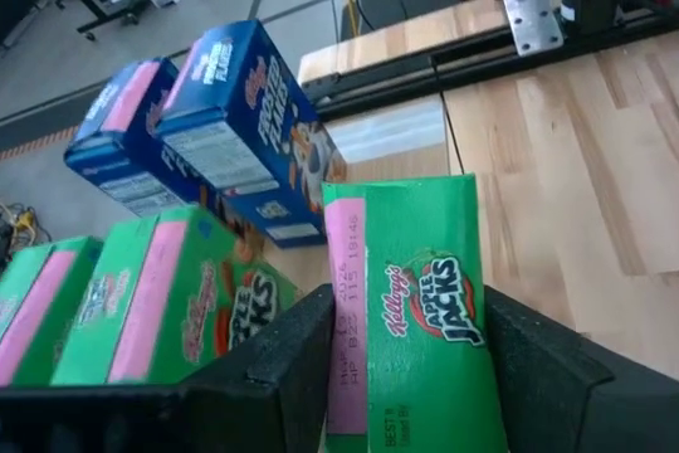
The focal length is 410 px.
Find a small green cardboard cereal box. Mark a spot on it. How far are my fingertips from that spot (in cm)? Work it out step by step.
Where the fingertips would meet: pixel (405, 301), depth ≈ 11.0 cm
Small green cardboard cereal box: pixel (414, 320), depth ≈ 9.0 cm
Forward = object depth - fingertip depth = 9.0 - 11.0 = -2.0 cm
Right of the fingertips ≈ 0.0 cm
Down from the fingertips ≈ 0.1 cm
Total distance = √(forward² + right² + down²) = √((-2.0)² + 0.0² + 0.1²) = 2.0 cm
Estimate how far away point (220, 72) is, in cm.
18.9
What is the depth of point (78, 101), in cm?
310.3
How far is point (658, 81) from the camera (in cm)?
41.6
